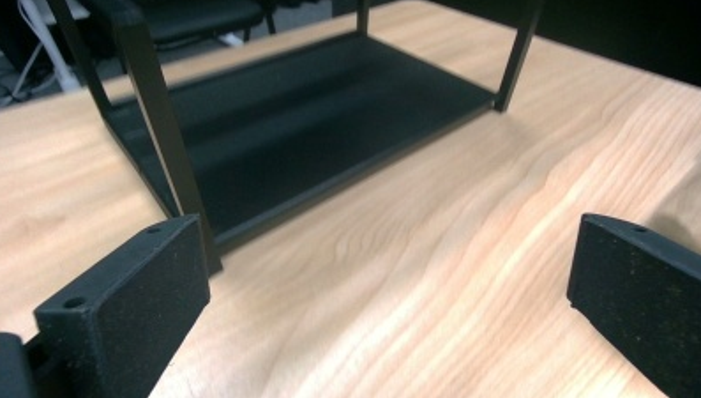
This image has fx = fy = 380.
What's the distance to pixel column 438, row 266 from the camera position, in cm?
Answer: 19.0 cm
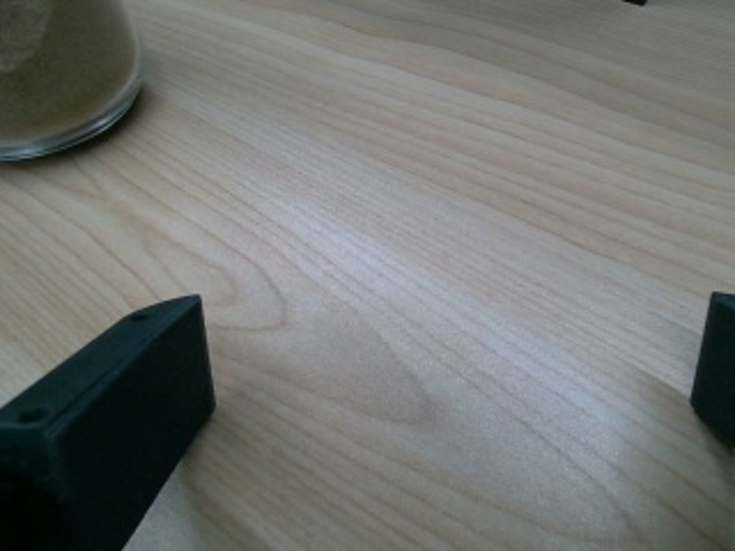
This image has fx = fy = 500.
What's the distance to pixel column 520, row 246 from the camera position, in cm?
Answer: 15.0 cm
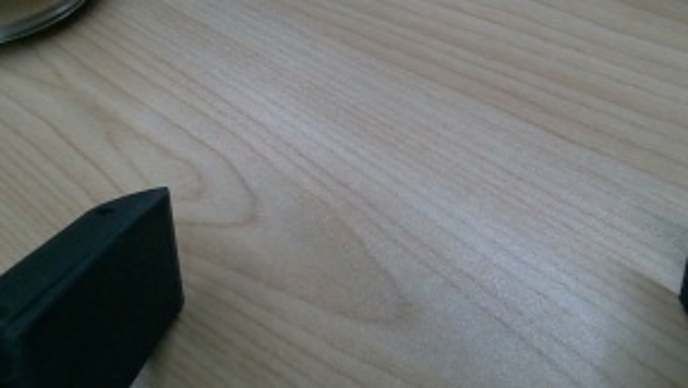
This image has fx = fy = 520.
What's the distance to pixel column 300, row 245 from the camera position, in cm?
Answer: 13.3 cm
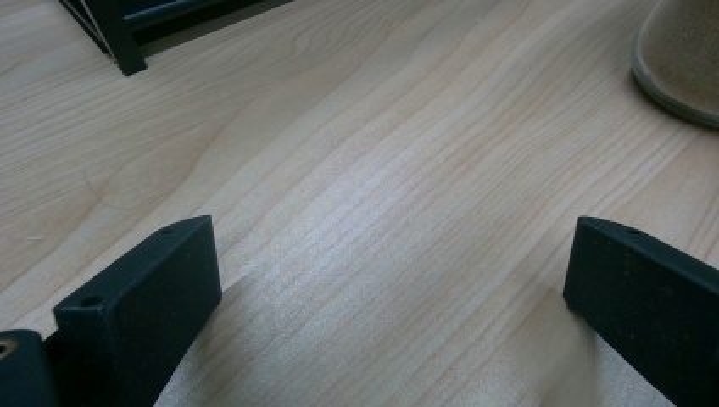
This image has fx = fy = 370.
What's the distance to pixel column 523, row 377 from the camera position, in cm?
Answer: 7.2 cm
